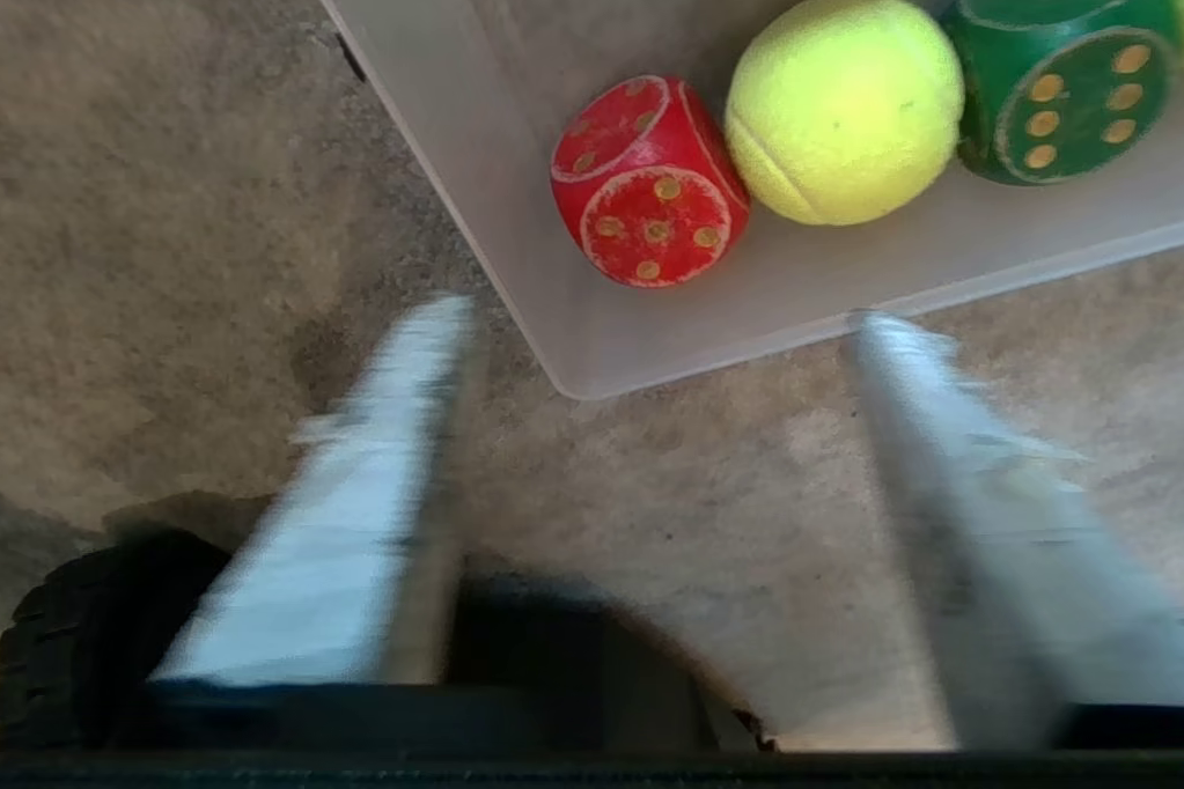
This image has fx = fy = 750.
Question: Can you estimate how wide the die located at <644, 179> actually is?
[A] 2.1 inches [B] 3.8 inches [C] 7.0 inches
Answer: [A] 2.1 inches

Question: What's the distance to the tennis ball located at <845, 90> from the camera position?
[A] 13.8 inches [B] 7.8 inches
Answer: [B] 7.8 inches

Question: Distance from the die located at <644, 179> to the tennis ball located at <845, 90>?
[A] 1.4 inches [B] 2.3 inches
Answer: [B] 2.3 inches

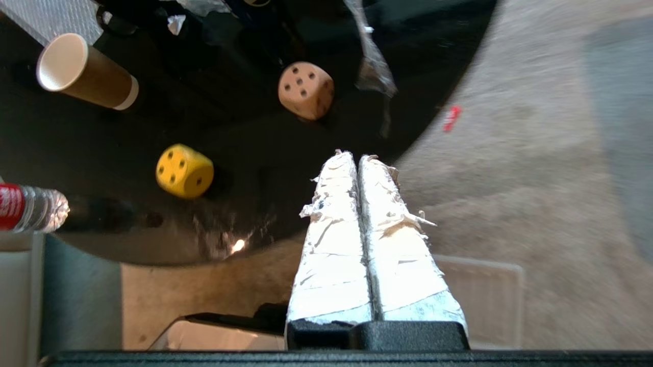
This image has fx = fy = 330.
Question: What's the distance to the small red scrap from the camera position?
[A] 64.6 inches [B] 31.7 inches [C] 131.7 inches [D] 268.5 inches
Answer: [B] 31.7 inches

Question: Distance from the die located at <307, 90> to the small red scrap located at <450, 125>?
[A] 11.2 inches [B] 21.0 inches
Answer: [B] 21.0 inches

